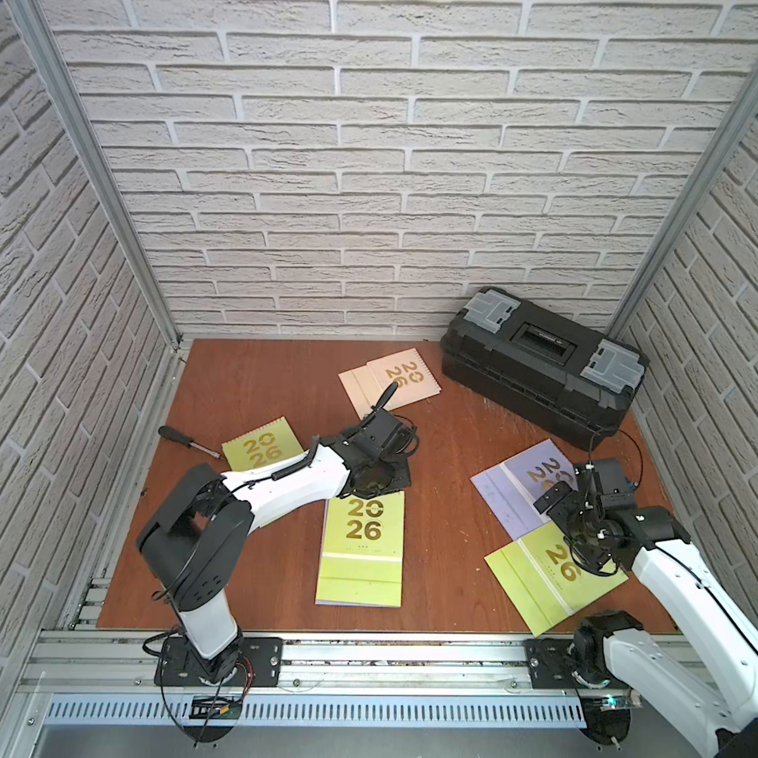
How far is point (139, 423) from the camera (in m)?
1.112
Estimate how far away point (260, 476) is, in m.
0.533
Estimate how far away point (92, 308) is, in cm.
90.8
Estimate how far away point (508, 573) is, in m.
0.856
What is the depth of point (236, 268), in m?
1.111
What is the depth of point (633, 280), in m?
1.127
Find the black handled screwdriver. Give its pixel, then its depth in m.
(170, 432), 1.024 m
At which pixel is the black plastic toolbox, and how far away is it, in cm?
(571, 381), 92.8 cm
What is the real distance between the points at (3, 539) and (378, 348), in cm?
85.1
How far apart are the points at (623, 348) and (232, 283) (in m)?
0.918
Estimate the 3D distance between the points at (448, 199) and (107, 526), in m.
0.995
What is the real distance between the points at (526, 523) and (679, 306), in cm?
58.7
